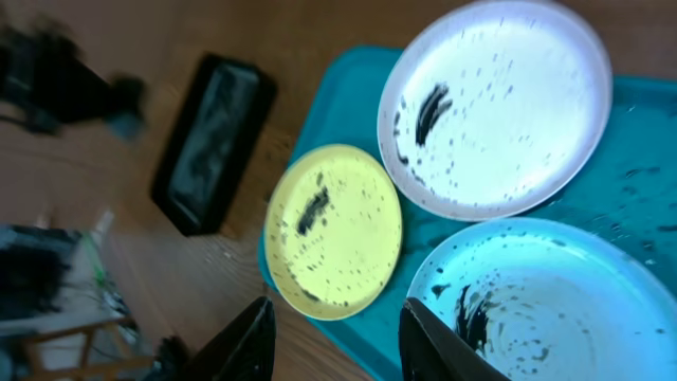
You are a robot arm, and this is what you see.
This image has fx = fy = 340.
Input: Left or right: where is the white plate at [499, 78] relative to the jaws? Reply in plain English.
Output: Relative to my fingers, the white plate at [499, 78] is on my right.
Input: Would the gripper still be short of the yellow-green plate at [334, 215] after advancing 20 cm in the direction it points?
Output: Yes
Input: What's the horizontal offset of the tray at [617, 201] from the tool tip in this view? Reply in plain English.
Output: The left/right displacement of the tray relative to the tool tip is 20.1 cm to the right.
Input: How far in the gripper's pointing direction does the tray lie beyond the fingertips? Reply in plain English.
Output: Moving straight along its axis, the tool tip reaches the level of the tray after 14.7 cm.
Input: How much reach is still needed along the approach axis to get level with the white plate at [499, 78]? Reply in plain English.
Output: Along where the gripper points, the separation between its tips and the white plate at [499, 78] is 24.0 cm.
